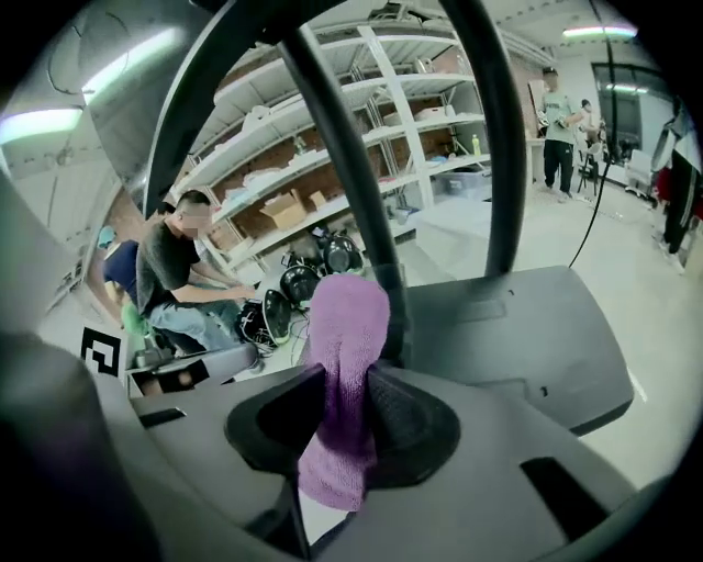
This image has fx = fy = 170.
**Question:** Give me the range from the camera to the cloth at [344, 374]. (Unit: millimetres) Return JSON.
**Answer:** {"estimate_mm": 96}

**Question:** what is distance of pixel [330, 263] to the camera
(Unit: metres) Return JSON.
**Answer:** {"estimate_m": 1.299}

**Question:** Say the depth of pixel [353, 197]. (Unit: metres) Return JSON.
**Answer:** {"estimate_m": 0.217}

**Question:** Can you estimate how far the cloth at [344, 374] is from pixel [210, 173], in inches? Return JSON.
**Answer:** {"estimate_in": 76.8}

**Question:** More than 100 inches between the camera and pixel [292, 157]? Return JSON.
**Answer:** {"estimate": false}

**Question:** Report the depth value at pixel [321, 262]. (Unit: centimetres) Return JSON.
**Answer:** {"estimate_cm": 152.5}

